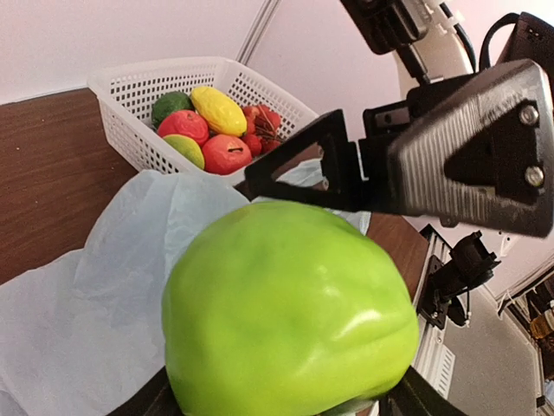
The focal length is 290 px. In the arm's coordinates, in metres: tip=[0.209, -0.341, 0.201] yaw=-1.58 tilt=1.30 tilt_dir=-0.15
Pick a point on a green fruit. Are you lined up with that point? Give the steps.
Green fruit: at (289, 320)
Spot straight below the gripper: (287, 368)
Gap right in the image ~ -0.024 m
Gap up in the image ~ -0.008 m (measured parallel to the ground, though from here the point appears above the landing spot)
Image right, in the arm's axes = (cos(yaw), sin(yaw)) = (cos(-1.58), sin(-1.58)) = (-0.009, -1.000)
Image up, in the arm's axes = (-sin(yaw), cos(yaw)) = (1.000, -0.009)
Move = gap right * image right + gap up * image up = -0.024 * (-0.009, -1.000) + (-0.008) * (1.000, -0.009) = (-0.008, 0.024) m
Goal = tip + move = (0.209, -0.341) + (-0.008, 0.024) = (0.201, -0.317) m
Length of the move = sqrt((-0.008)**2 + 0.024**2) = 0.025 m
Lined up (within 0.02 m)? 0.025 >= 0.02, so no
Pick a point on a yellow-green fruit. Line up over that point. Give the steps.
Yellow-green fruit: at (226, 119)
Spot straight below the gripper: (287, 368)
Gap right in the image ~ -0.053 m
Gap up in the image ~ 0.356 m
Image right, in the arm's axes = (cos(yaw), sin(yaw)) = (cos(-1.58), sin(-1.58)) = (-0.009, -1.000)
Image up, in the arm's axes = (-sin(yaw), cos(yaw)) = (1.000, -0.009)
Move = gap right * image right + gap up * image up = -0.053 * (-0.009, -1.000) + 0.356 * (1.000, -0.009) = (0.356, 0.050) m
Goal = tip + move = (0.209, -0.341) + (0.356, 0.050) = (0.565, -0.291) m
Length of the move = sqrt(0.356**2 + 0.050**2) = 0.359 m
Lined up before moving (within 0.02 m)? 0.359 >= 0.02, so no
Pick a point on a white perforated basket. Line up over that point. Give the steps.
White perforated basket: at (127, 90)
Spot straight below the gripper: (287, 368)
Gap right in the image ~ -0.214 m
Gap up in the image ~ 0.360 m
Image right, in the arm's axes = (cos(yaw), sin(yaw)) = (cos(-1.58), sin(-1.58)) = (-0.009, -1.000)
Image up, in the arm's axes = (-sin(yaw), cos(yaw)) = (1.000, -0.009)
Move = gap right * image right + gap up * image up = -0.214 * (-0.009, -1.000) + 0.360 * (1.000, -0.009) = (0.362, 0.211) m
Goal = tip + move = (0.209, -0.341) + (0.362, 0.211) = (0.571, -0.130) m
Length of the move = sqrt(0.362**2 + 0.211**2) = 0.419 m
Lined up before moving (within 0.02 m)? 0.419 >= 0.02, so no
